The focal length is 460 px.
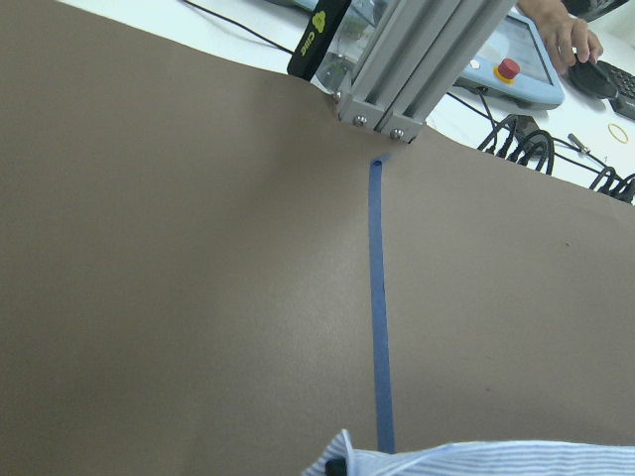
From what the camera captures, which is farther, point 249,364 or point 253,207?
point 253,207

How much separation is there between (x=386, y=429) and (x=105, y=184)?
20.1cm

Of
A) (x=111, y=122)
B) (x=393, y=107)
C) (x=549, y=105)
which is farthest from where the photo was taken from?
(x=549, y=105)

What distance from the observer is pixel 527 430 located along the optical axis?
0.276m

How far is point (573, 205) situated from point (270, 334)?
330mm

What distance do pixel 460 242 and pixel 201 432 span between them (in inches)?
8.77

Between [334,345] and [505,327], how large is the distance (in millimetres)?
131

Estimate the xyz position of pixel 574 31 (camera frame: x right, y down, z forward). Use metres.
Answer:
(0.442, -0.361, 0.790)

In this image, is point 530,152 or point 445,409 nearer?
point 445,409

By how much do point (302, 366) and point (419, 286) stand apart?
10.2 cm

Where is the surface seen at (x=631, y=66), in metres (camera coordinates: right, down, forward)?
(0.673, -0.374, 0.984)

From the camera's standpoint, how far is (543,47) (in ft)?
2.501

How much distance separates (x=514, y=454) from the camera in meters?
0.206

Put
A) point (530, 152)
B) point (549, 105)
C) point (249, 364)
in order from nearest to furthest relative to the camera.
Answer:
point (249, 364)
point (530, 152)
point (549, 105)

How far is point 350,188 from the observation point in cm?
32.4

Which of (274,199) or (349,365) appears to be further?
(274,199)

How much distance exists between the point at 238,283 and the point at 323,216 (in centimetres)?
7.8

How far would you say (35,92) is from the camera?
0.267 meters

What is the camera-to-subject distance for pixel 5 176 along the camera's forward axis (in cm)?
23.5

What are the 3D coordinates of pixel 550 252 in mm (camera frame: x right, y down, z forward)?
(190, 10, 377)

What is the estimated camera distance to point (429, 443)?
9.71 inches

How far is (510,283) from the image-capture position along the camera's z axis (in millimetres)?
339

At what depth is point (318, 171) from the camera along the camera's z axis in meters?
0.322
